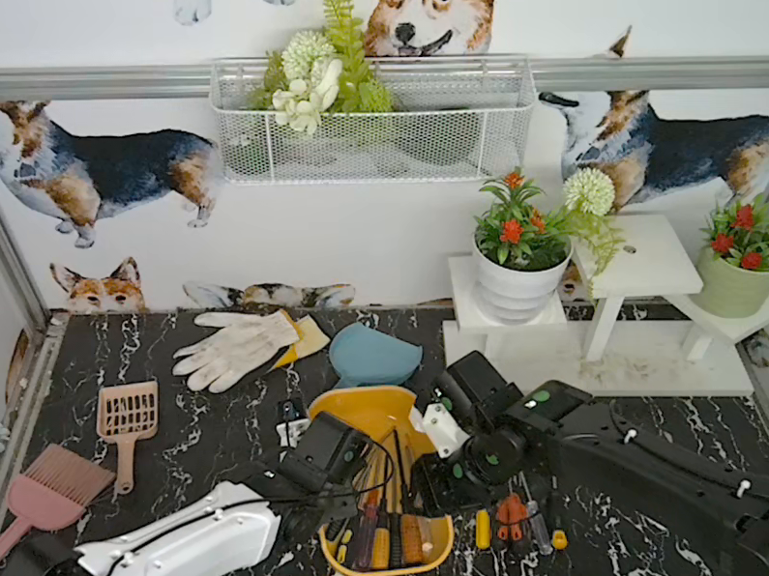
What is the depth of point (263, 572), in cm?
93.6
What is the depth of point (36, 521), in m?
0.990
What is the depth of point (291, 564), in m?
0.948
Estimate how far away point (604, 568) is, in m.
0.941
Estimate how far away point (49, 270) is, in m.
1.206
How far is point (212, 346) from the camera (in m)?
1.158
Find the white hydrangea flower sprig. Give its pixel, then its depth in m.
(584, 221), 0.917 m
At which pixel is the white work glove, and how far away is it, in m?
(215, 361), 1.139 m
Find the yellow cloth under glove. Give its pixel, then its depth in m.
(309, 336), 1.193 m
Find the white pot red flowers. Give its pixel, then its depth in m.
(508, 294), 0.946 m
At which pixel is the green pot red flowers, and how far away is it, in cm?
(745, 256), 93.5 cm
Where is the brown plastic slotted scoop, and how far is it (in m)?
(126, 414), 1.105 m
